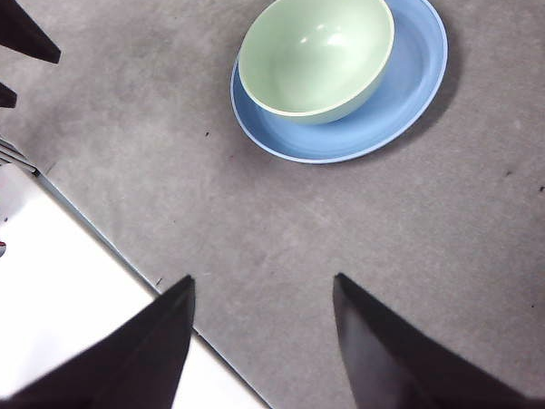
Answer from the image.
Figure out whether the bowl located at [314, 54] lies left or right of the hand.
right
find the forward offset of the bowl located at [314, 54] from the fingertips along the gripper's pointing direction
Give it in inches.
approximately 12.7 inches
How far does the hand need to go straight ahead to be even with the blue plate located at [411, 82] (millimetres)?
approximately 267 millimetres
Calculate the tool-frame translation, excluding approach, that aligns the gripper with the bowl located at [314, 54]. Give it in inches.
right by 2.0 inches / up by 2.0 inches
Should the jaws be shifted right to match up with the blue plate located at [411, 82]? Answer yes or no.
yes
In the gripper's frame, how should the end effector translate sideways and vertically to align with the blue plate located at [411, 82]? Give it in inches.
right by 5.2 inches / up by 1.2 inches
